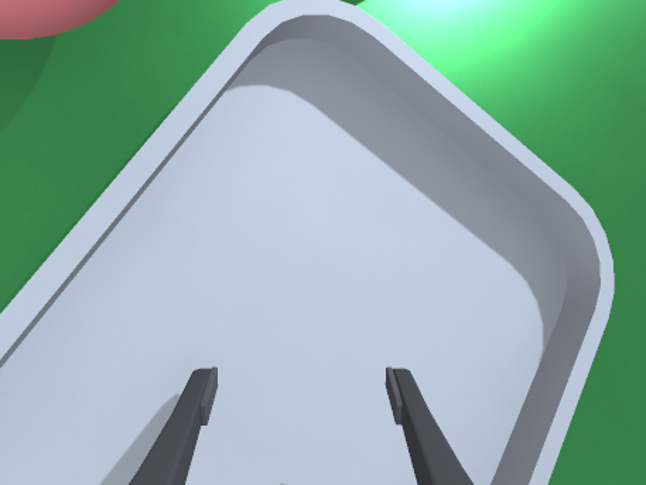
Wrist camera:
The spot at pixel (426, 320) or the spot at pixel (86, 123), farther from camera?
I'd go with the spot at pixel (426, 320).

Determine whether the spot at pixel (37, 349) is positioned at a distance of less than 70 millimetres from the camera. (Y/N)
N

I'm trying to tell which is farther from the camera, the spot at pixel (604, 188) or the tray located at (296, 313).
The spot at pixel (604, 188).

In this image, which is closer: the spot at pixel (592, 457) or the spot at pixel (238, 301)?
The spot at pixel (238, 301), it seems.

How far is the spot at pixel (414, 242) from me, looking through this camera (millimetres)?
Looks like 161 millimetres.

